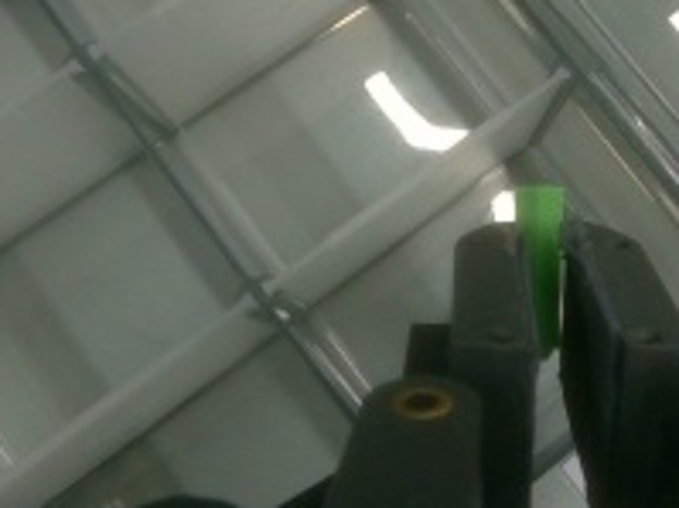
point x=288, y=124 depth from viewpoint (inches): 6.4
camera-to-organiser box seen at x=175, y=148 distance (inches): 6.4
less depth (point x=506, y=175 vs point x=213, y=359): point x=213, y=359
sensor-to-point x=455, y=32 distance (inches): 6.4
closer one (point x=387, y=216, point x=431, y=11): point x=387, y=216
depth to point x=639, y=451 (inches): 2.8
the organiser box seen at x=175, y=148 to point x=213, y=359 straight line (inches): 2.0
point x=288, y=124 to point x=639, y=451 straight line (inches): 4.4
